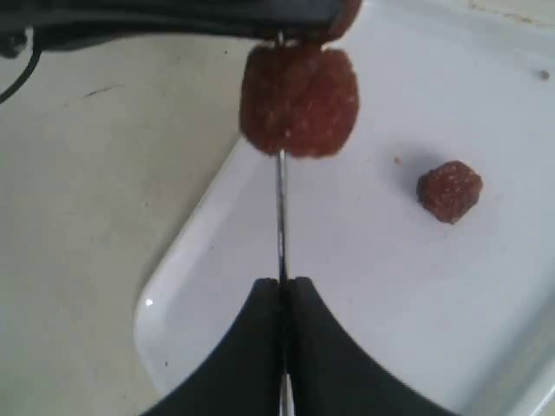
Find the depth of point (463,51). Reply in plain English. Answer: It's roughly 20.3cm from the lens.
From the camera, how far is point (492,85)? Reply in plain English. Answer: Around 19.0cm.
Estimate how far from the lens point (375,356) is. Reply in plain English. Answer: Roughly 18.8cm from the viewpoint.
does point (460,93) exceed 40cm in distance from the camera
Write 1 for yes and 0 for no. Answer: 0
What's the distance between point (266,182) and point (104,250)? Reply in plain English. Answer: About 15.6cm.
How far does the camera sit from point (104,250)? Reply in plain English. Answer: Roughly 32.7cm.
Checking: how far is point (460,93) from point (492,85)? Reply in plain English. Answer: ~1.3cm
